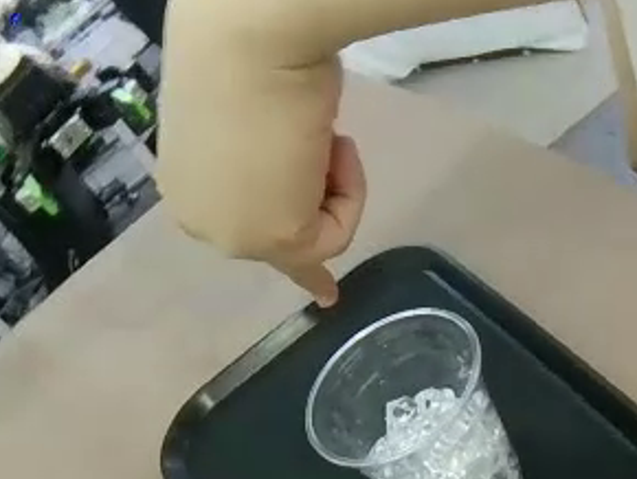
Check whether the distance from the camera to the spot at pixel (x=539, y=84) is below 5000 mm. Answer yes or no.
Yes
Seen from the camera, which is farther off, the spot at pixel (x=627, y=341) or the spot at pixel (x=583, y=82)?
The farther one is the spot at pixel (x=583, y=82).
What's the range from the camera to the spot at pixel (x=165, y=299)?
I'd estimate 767 mm.
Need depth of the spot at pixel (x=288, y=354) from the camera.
The camera is 604 mm from the spot at pixel (x=288, y=354).
